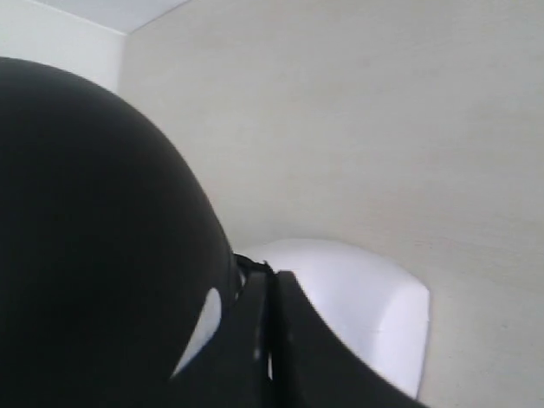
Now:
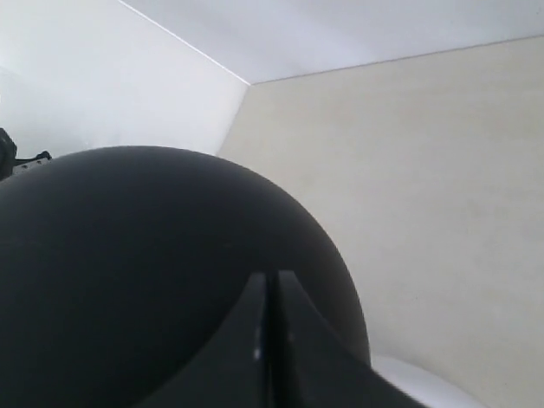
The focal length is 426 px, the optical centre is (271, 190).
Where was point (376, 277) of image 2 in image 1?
[276, 182]
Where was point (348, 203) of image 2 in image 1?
[240, 122]
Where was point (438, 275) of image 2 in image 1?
[324, 161]
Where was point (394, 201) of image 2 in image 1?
[278, 107]
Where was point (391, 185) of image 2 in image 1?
[273, 93]
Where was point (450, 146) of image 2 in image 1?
[314, 39]
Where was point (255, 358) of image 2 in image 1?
on the gripper
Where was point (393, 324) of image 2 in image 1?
[297, 218]
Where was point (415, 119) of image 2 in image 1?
[281, 22]
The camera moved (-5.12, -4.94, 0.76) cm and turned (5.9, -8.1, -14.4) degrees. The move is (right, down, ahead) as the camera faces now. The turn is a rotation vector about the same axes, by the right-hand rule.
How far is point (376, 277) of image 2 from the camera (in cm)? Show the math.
Same point in image 1: (276, 182)
Lens distortion: small
With the camera's turn undone = (276, 182) rotated by (-5.9, 8.1, 14.4) degrees = (333, 235)
Shift in x = 333 - 376 = -43 px
Pixels from centre = 333 - 271 = 62 px
Depth = (focal length × move right - pixels from centre × move ahead) / shift = (426 × (-5.12) - 62 × 0.76) / (-43) = (-2181.12 - 47.12) / (-43) = -2228.24 / (-43) = 51.8 cm
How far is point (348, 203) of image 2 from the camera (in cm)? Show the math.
Same point in image 1: (240, 122)
Lens distortion: small
With the camera's turn undone = (240, 122) rotated by (-5.9, 8.1, 14.4) degrees = (312, 168)
Shift in x = 312 - 348 = -36 px
Pixels from centre = 312 - 271 = 41 px
Depth = (focal length × move right - pixels from centre × move ahead) / shift = (426 × (-5.12) - 41 × 0.76) / (-36) = (-2181.12 - 31.16) / (-36) = -2212.28 / (-36) = 61.5 cm
